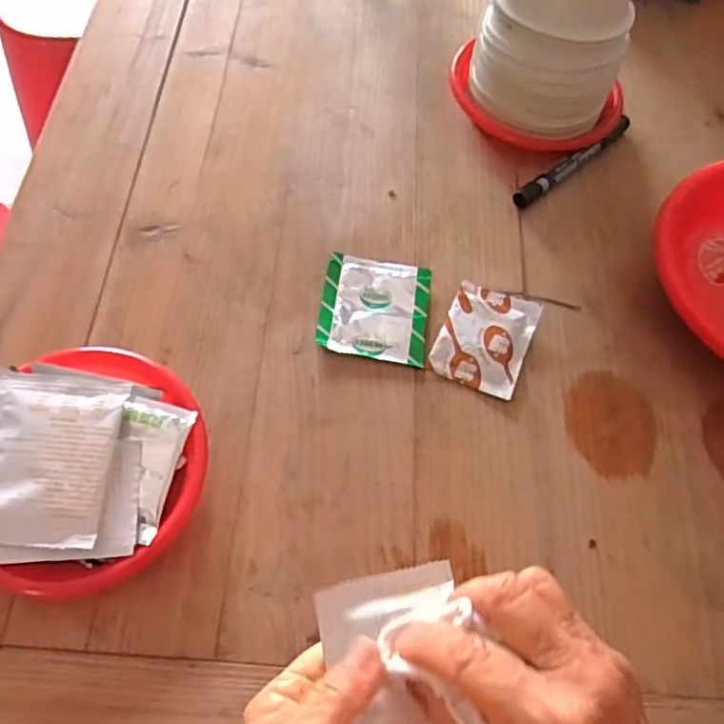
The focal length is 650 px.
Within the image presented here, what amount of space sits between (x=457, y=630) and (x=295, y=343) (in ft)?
0.765

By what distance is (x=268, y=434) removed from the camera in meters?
0.411

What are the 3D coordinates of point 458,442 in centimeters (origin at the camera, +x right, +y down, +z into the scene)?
(6.2, 5.1, 41.6)

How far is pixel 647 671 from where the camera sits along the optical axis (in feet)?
1.187

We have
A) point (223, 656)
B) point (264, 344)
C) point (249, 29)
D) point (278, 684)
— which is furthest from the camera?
point (249, 29)

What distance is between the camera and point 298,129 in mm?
533

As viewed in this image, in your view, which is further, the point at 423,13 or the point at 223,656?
the point at 423,13

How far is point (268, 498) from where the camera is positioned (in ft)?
1.289

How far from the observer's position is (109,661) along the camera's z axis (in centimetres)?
34.8

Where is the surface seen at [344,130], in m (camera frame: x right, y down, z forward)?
(-0.015, -0.191, 0.537)

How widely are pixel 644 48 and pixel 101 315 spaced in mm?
550

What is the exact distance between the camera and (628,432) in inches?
16.75

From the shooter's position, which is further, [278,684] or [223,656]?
[223,656]

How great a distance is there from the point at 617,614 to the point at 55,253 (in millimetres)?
436

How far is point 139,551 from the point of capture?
0.354 meters

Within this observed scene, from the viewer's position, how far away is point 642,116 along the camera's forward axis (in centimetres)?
57.4

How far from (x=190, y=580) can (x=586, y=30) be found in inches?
18.22

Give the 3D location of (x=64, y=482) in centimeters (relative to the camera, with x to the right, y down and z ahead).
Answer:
(-16.2, 6.5, 35.4)

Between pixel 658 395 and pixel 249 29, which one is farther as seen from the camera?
pixel 249 29

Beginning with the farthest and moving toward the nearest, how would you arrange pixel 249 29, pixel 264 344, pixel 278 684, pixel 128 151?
1. pixel 249 29
2. pixel 128 151
3. pixel 264 344
4. pixel 278 684

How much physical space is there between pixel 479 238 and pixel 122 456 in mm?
295

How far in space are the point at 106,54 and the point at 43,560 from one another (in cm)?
42.8

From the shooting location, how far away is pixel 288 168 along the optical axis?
513mm
